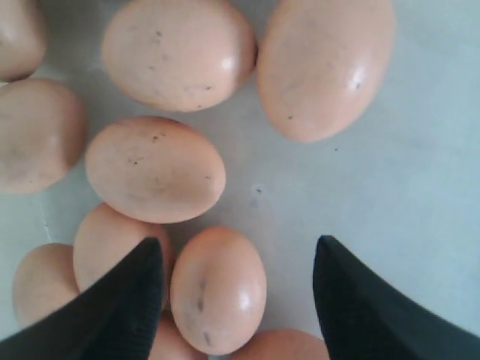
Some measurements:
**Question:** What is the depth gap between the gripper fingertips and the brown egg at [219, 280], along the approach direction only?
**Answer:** roughly 0.6 inches

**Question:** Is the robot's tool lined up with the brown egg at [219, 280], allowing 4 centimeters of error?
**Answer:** yes

